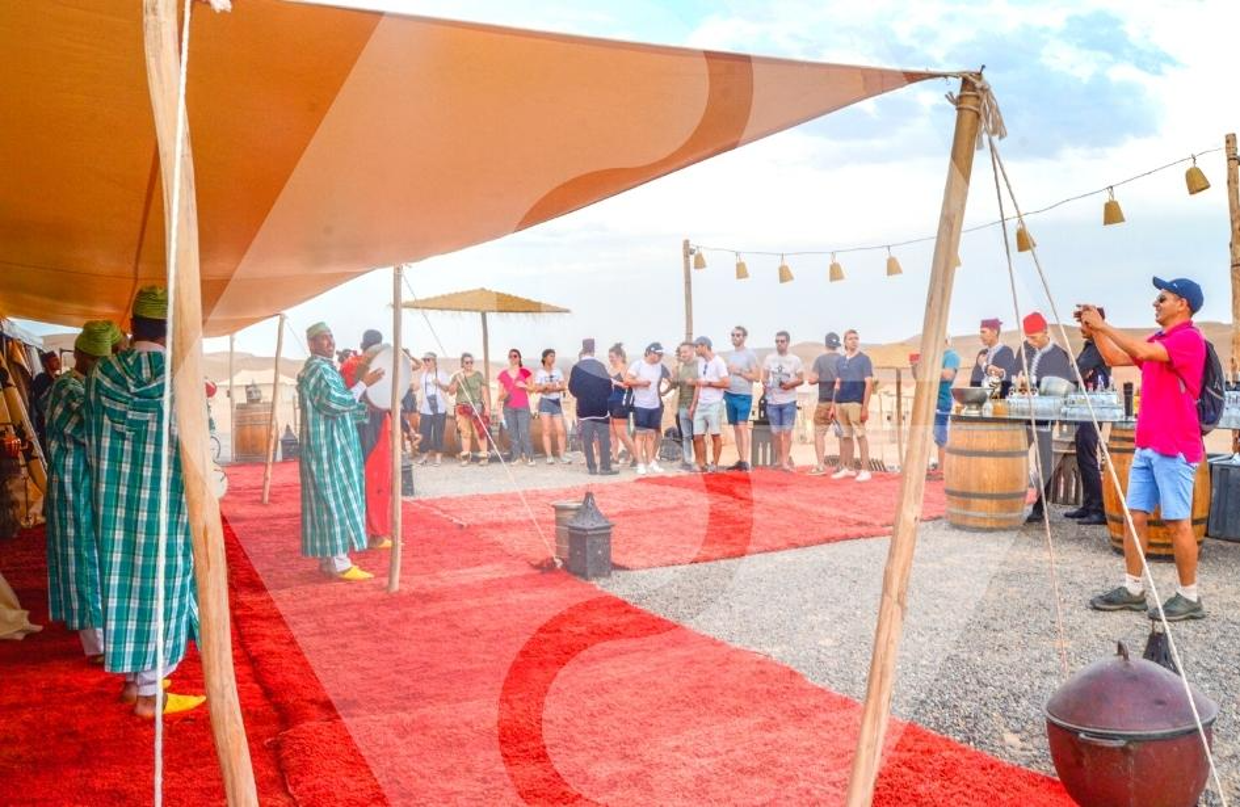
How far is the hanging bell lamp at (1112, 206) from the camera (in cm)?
870.3
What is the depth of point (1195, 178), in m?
8.297
